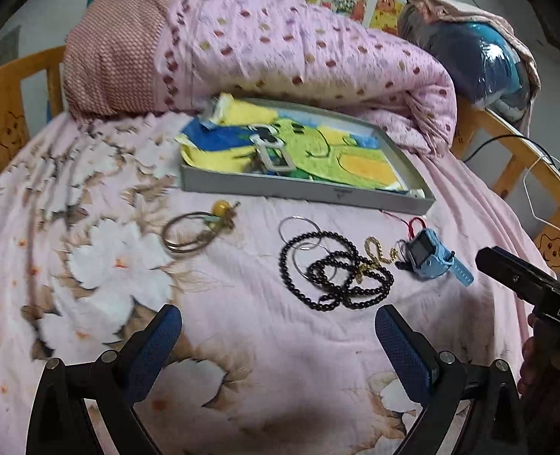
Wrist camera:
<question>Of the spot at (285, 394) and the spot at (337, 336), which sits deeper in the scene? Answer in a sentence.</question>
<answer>The spot at (337, 336) is further away.</answer>
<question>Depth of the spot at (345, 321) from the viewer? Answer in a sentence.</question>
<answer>Its depth is about 6.7 inches.</answer>
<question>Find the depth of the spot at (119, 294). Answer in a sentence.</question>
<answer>The spot at (119, 294) sits about 5.6 inches away.</answer>
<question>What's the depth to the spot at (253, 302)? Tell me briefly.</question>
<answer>Looks like 6.6 inches.</answer>
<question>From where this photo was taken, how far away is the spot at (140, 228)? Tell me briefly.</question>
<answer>Roughly 7.6 inches.</answer>
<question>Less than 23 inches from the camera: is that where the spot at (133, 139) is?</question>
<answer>Yes.</answer>
